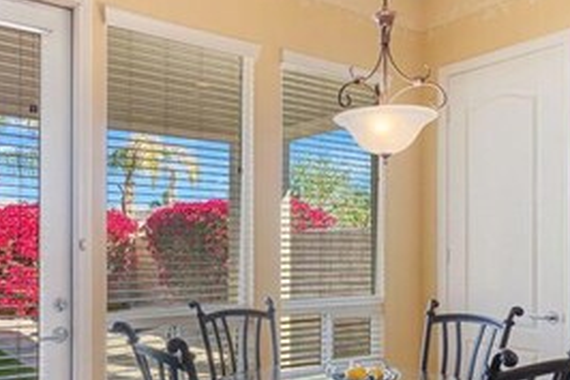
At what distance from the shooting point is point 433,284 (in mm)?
4123

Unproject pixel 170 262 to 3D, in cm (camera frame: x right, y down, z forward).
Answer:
(-59, 38, 310)

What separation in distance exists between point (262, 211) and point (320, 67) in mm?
982

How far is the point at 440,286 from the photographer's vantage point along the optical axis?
13.4 feet

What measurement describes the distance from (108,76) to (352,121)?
129cm

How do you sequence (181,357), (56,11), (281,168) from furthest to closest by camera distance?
(281,168) → (56,11) → (181,357)

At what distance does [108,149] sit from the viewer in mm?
2924

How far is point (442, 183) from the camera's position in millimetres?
4141

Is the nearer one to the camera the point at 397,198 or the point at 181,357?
the point at 181,357

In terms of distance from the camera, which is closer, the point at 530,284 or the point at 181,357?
the point at 181,357

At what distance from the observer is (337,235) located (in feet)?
12.6

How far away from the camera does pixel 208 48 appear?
131 inches

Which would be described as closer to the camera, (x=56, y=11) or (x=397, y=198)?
(x=56, y=11)

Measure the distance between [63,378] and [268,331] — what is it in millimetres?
1147

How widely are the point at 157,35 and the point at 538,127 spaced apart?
7.19 ft

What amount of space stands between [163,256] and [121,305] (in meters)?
0.33

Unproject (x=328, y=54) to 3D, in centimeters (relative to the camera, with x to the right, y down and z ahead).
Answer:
(25, -80, 385)

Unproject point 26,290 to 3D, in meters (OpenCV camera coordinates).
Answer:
(-1.16, 0.46, 2.67)

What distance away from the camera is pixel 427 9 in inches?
173

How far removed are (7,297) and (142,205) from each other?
0.77 m

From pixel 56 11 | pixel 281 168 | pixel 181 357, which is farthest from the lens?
pixel 281 168

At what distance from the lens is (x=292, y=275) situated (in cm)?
358

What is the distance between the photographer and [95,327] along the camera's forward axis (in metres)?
2.79
